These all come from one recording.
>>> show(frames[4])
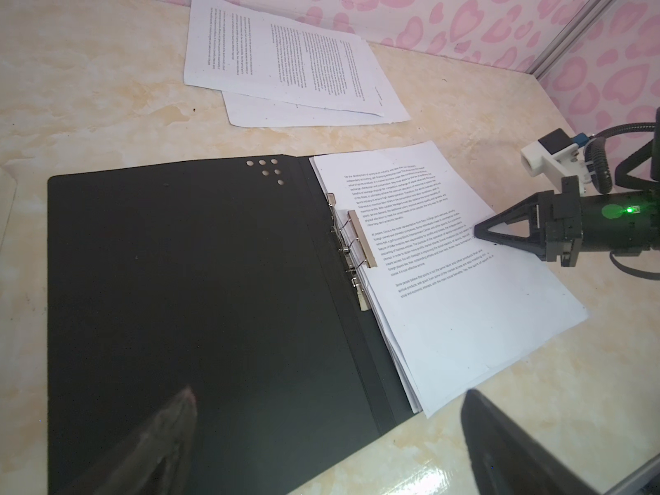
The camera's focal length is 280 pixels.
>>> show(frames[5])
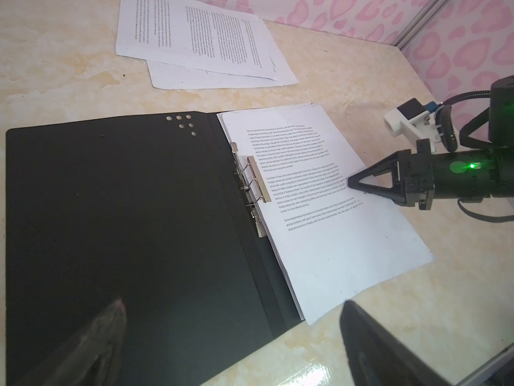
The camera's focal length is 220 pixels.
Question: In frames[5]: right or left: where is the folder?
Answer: left

